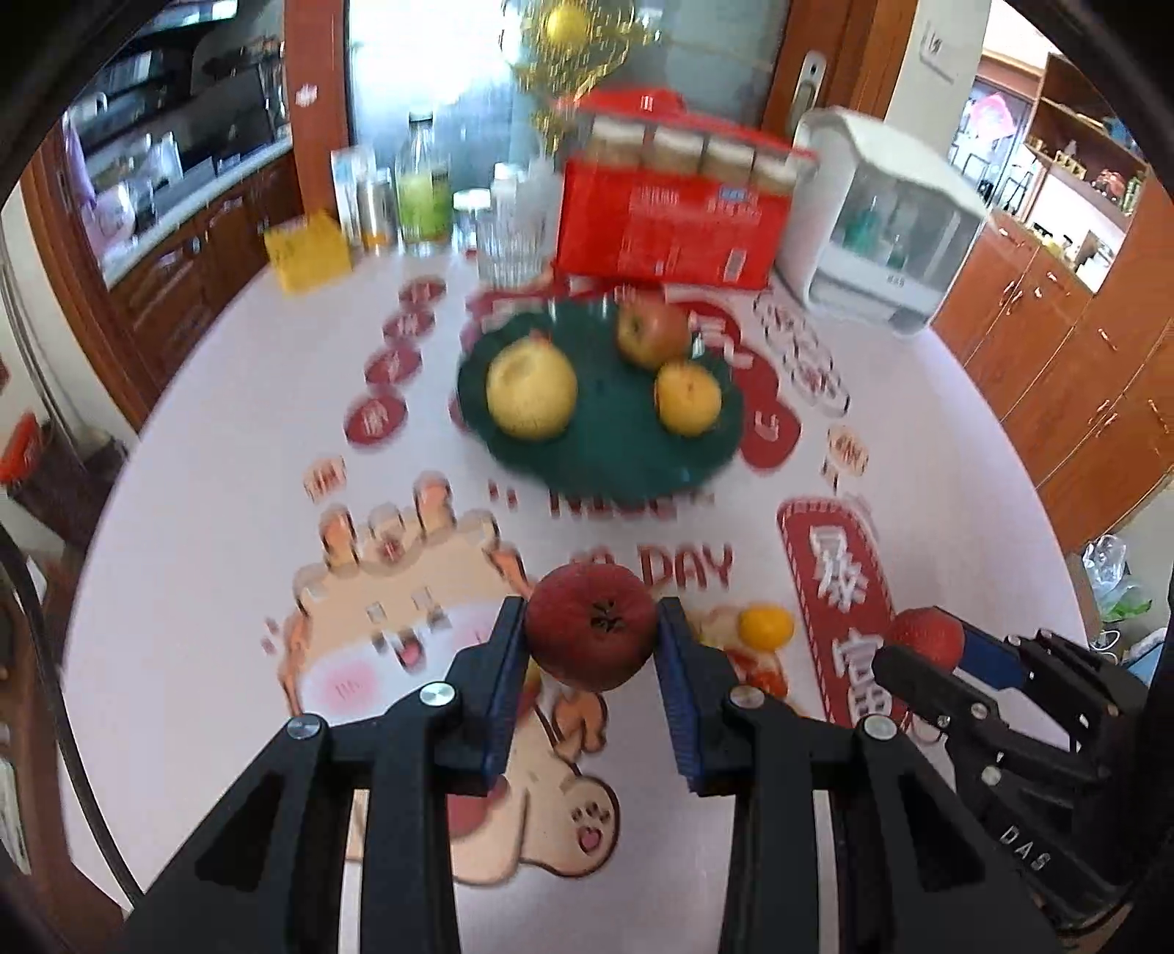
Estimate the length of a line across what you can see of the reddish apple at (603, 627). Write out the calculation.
True span ≈ 3.2 cm
Endpoints: (525, 626), (656, 629)
Span in the image = √((656 - 525)² + (629 - 626)²) = 131 px
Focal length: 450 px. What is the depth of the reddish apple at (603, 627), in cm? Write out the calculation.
Depth = focal length · true span / span in the image = 450 · 3.2 / 131 = 11.0 cm
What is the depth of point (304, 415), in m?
0.340
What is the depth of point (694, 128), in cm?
35.9
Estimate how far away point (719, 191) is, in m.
0.400
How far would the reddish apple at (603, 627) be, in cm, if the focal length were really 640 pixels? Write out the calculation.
Depth = focal length · true span / span in the image = 640 · 3.2 / 131 = 15.6 cm
